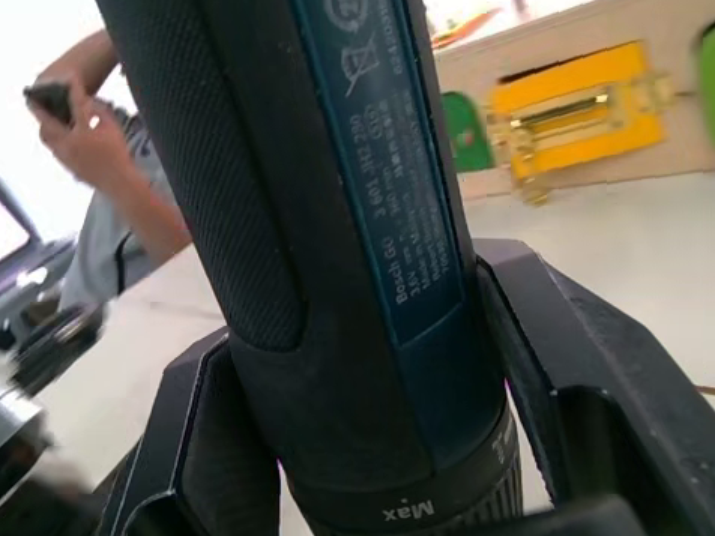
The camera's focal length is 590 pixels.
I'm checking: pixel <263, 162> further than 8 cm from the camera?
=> no
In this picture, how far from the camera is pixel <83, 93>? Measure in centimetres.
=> ~82.5 cm
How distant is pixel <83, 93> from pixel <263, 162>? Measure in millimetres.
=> ~889 mm
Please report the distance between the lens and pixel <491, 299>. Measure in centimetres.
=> ~7.3 cm
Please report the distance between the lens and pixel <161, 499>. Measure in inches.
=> ~2.3 in
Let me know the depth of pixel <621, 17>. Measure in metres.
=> ~0.365 m
